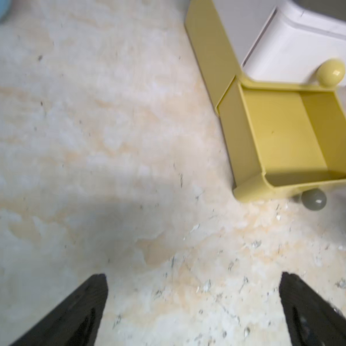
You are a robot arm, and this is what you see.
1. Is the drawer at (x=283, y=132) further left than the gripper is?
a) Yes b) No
b
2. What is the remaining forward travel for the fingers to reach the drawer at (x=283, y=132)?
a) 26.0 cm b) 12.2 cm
a
